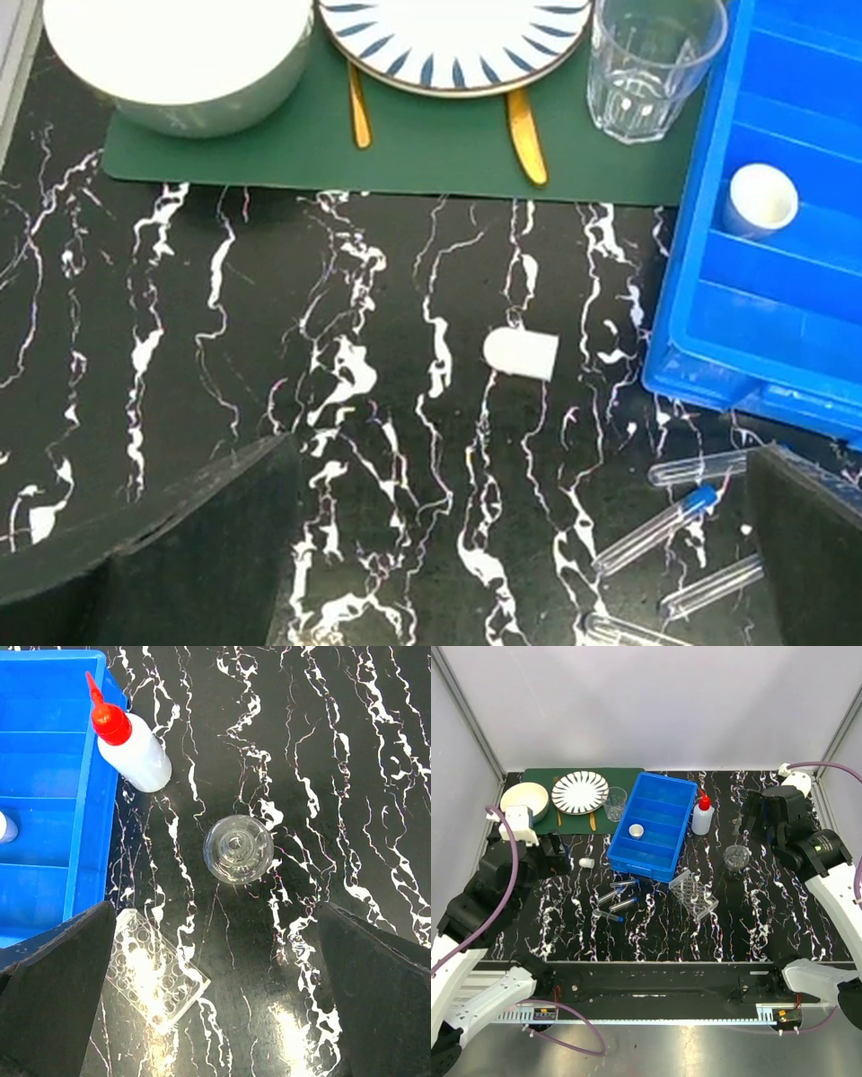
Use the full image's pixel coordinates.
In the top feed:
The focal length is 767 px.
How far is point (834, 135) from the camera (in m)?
0.558
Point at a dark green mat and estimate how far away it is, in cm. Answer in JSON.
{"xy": [436, 144], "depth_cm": 52.9}
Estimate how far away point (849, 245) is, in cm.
52.4
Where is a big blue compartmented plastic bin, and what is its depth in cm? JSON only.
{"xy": [849, 391], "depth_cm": 40.2}
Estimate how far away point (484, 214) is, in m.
0.515
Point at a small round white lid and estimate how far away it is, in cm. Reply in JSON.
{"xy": [763, 197], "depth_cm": 48.6}
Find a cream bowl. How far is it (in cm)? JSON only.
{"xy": [179, 9], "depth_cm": 50.8}
